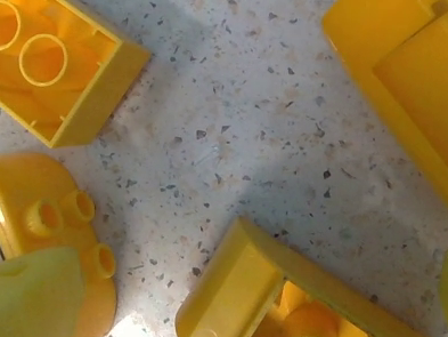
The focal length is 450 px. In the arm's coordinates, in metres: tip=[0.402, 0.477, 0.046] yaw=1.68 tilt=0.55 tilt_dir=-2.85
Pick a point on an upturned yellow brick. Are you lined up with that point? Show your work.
Upturned yellow brick: at (299, 319)
Going straight down, the gripper lands at: (264, 256)
Error right in the picture ~ 0.007 m
Error up in the picture ~ -0.015 m
Picture right, in the arm's axes = (cos(yaw), sin(yaw)) = (cos(1.68), sin(1.68)) = (-0.109, 0.994)
Picture up, in the arm's axes = (-sin(yaw), cos(yaw)) = (-0.994, -0.109)
Move = error right * picture right + error up * picture up = 0.007 * (-0.109, 0.994) + (-0.015) * (-0.994, -0.109) = (0.014, 0.009) m
New position = tip + move = (0.402, 0.477) + (0.014, 0.009) = (0.416, 0.486) m
Distance to move = sqrt(0.014**2 + 0.009**2) = 0.017 m
Lined up (within 0.02 m)? 0.017 < 0.02, so yes
